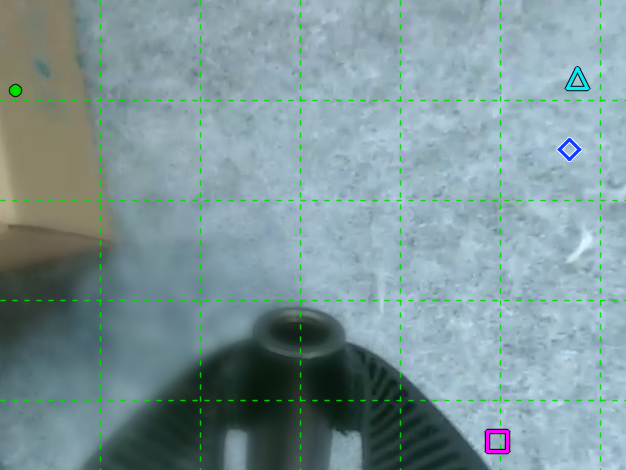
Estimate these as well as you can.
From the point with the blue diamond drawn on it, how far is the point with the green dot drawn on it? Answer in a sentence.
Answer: Straight-line distance, the point with the blue diamond drawn on it to the point with the green dot drawn on it: 151 millimeters.
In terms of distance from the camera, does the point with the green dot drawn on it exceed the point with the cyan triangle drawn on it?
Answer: No
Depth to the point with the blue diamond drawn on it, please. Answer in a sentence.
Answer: Relative to the camera, the point with the blue diamond drawn on it sits at a depth of 165 millimeters.
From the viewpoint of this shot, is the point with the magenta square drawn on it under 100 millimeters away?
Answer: No
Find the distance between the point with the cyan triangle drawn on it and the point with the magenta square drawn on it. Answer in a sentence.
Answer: Measured point to point, the point with the cyan triangle drawn on it and the point with the magenta square drawn on it are 109 millimeters apart.
